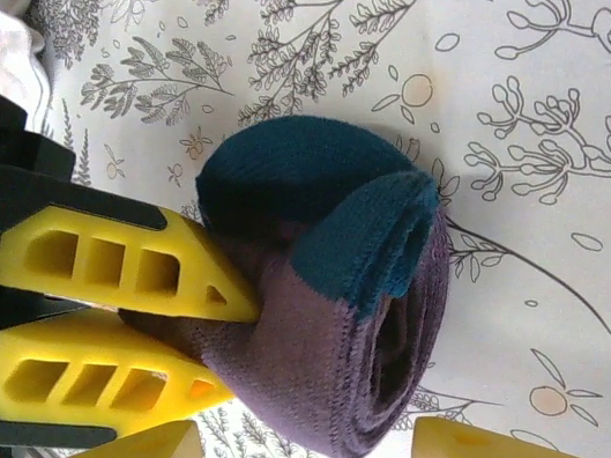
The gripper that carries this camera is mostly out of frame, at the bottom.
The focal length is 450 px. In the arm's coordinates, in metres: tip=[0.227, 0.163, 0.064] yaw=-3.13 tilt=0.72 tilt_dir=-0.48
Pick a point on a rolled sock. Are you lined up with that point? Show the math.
Rolled sock: at (321, 326)
Going straight down, the gripper lands at: (315, 434)
Offset right in the image: about 0.001 m
Offset up in the image: about 0.024 m
Image right, in the arm's axes = (cos(yaw), sin(yaw)) = (cos(-3.13), sin(-3.13)) = (-1.000, -0.012)
Image up, in the arm's axes = (-sin(yaw), cos(yaw)) = (0.012, -1.000)
Move = offset right * image right + offset up * image up = 0.001 * (-1.000, -0.012) + 0.024 * (0.012, -1.000) = (-0.001, -0.024) m
Target = tip + move = (0.227, 0.163) + (-0.001, -0.024) = (0.226, 0.139) m
Distance to move = sqrt((-0.001)^2 + (-0.024)^2) = 0.024 m
Lined up (within 0.02 m)? 0.024 >= 0.02, so no
